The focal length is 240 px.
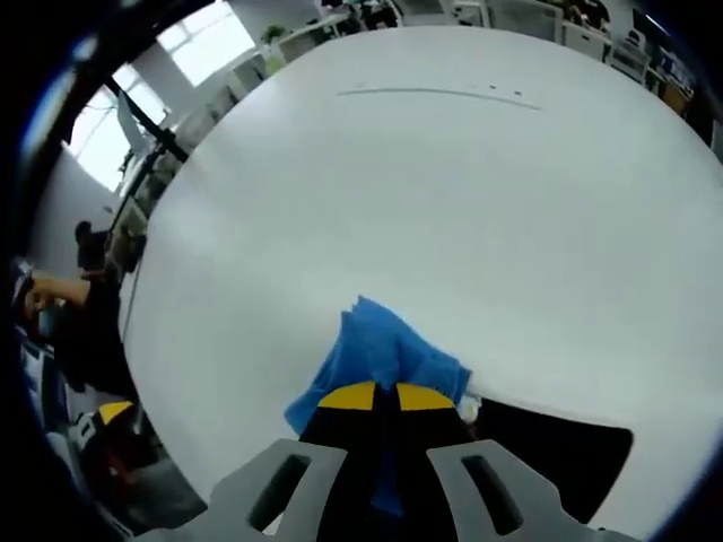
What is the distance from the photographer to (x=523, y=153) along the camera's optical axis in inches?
6.62

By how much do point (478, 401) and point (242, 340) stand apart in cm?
18.2

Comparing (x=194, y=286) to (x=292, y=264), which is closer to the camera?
(x=292, y=264)

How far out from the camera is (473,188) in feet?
0.55

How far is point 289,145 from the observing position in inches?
10.39

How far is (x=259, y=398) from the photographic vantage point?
0.501 feet

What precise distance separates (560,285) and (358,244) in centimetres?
14.9

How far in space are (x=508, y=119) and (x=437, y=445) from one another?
0.947 ft

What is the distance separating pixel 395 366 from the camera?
0.11 metres

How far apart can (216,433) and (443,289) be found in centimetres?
23.7

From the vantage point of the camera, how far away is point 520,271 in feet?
0.45

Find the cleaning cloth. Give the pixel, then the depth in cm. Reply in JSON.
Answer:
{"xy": [379, 359], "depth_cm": 11.4}

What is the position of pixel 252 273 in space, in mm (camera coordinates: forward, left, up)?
(197, 112, 2)

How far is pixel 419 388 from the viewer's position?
0.329 feet

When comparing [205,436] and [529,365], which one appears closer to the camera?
[529,365]

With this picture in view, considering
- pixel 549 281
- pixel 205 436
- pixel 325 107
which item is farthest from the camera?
pixel 325 107

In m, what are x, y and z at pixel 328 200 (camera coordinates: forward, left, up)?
(0.202, 0.042, 0.068)

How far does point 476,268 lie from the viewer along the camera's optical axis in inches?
5.76
